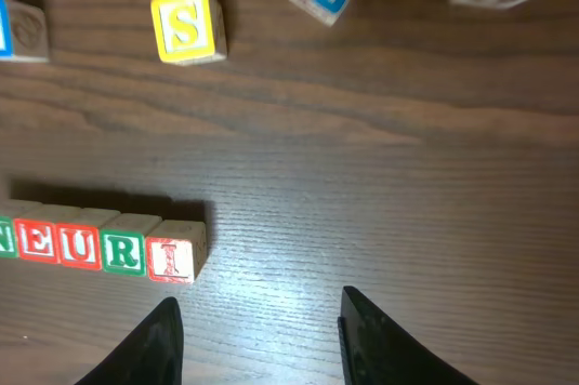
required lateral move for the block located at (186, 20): left
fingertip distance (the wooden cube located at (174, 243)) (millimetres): 123
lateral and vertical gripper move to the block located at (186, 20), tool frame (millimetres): left: 32; up: 77
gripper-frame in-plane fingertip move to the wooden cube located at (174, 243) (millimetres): left: 45; down: 44
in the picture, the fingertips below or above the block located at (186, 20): below
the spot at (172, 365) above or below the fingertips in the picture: below
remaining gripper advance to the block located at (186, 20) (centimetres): 12
